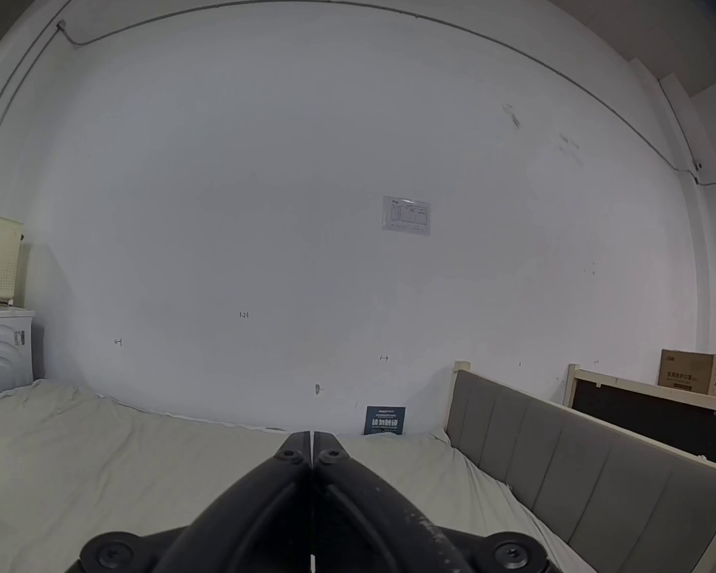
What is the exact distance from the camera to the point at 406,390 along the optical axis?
1.220 metres

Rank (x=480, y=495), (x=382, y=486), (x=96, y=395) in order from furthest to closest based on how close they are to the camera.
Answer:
(x=96, y=395) > (x=480, y=495) > (x=382, y=486)

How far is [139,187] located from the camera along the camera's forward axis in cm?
109.6

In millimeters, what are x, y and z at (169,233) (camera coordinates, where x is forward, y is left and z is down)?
(1109, 847, -260)

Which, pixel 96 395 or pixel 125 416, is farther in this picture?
pixel 96 395

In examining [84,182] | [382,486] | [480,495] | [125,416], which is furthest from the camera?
[84,182]

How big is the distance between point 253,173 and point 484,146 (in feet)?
4.060

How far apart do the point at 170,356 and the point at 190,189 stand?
781mm

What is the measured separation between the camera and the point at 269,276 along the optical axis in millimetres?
1170

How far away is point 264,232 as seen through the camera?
1.183m

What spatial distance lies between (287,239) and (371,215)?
1.265 feet

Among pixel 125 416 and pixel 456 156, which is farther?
pixel 456 156

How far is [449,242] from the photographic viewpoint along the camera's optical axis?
1.318m

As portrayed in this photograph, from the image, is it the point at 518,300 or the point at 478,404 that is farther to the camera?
the point at 518,300

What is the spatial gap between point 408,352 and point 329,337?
356 mm

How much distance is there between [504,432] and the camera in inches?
29.09

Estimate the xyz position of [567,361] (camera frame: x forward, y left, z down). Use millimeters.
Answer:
(1389, -1261, 402)

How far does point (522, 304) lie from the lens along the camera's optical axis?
1.361 meters

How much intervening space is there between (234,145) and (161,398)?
1.249m

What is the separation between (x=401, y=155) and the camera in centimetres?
132.2

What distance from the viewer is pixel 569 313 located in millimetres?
1414

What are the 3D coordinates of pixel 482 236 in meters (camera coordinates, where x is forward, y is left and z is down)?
(1.353, -0.624, -0.255)

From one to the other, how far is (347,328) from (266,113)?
44.23 inches
